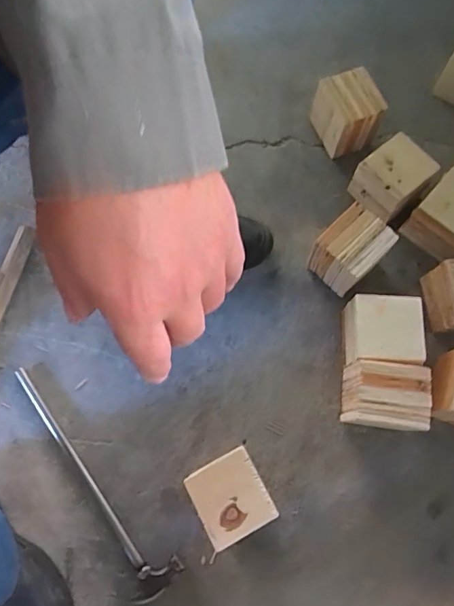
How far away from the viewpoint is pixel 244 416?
635 mm

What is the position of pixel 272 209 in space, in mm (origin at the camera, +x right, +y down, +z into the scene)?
(83, -169, 773)

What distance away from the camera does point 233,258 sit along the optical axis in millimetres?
247

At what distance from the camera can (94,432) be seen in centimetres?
62.3

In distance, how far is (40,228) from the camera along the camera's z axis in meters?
0.206

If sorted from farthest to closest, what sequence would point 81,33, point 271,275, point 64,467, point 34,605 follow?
point 271,275
point 64,467
point 34,605
point 81,33

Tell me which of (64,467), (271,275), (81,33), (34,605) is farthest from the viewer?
(271,275)

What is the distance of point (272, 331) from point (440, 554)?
0.392 m

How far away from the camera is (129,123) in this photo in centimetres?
17.0

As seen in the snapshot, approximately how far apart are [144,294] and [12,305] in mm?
578

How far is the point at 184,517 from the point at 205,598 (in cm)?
10.5

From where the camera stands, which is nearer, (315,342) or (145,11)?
(145,11)

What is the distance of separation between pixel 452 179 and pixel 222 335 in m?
0.459

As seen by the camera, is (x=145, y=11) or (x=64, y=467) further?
(x=64, y=467)

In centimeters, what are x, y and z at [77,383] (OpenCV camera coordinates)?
(-22.9, 12.3, 64.5)

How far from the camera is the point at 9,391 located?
641 millimetres

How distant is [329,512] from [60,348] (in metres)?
0.470

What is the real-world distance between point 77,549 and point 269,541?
266 millimetres

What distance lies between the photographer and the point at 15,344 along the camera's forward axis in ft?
2.190

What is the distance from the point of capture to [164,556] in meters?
0.571

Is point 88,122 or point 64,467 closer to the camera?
point 88,122

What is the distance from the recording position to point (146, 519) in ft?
1.934

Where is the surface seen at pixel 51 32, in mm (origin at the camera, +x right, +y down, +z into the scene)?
(-62, -95, 152)
